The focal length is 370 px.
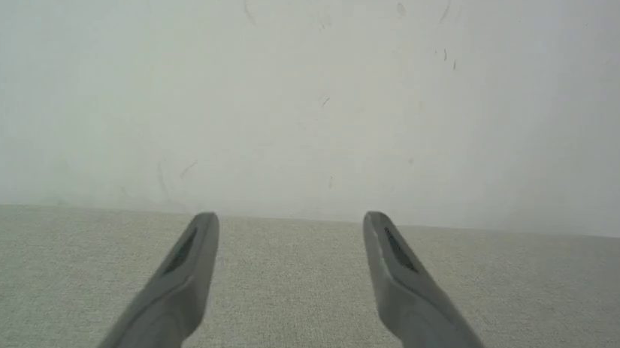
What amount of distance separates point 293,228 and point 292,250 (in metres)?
0.049

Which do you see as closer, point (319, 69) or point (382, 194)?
point (319, 69)

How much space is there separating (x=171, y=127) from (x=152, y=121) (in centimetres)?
2.7

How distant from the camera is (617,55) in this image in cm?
54.9

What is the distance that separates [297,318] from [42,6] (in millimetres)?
474

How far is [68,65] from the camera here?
1.550ft

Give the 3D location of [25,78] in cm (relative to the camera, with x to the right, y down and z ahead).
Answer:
(-37.8, -12.7, 47.5)

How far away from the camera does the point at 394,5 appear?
1.573 feet

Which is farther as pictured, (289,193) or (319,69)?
(289,193)

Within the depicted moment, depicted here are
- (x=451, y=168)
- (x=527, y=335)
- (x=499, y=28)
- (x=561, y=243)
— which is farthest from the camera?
(x=451, y=168)

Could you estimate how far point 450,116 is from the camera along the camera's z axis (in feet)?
1.855

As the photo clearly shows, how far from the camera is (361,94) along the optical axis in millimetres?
533

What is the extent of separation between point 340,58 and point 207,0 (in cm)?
18.6

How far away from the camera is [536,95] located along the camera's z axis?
0.565 meters

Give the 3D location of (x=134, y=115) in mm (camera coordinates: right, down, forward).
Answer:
(-247, -82, 515)

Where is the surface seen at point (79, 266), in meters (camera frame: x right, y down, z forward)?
(-0.203, 0.082, 0.320)

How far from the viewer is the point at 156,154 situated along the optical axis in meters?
0.546

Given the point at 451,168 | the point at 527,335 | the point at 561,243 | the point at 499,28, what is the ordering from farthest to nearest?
1. the point at 451,168
2. the point at 499,28
3. the point at 561,243
4. the point at 527,335

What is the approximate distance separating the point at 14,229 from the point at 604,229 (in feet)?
3.060

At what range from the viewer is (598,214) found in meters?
0.691

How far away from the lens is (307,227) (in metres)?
0.429

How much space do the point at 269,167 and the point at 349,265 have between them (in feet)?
0.842
